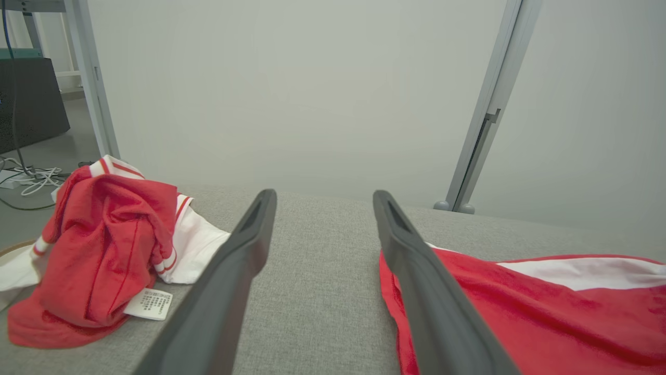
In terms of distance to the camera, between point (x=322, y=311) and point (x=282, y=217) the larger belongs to point (x=282, y=217).
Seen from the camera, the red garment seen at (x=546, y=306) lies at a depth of 8.4 inches.
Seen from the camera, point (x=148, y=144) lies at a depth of 28.2 inches.
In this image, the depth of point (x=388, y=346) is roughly 7.8 inches.
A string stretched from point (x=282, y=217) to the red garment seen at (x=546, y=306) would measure 11.7 inches.
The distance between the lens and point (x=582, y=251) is 13.3 inches.
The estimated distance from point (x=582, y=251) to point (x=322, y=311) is 14.6 inches.
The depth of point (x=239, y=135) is 26.8 inches.
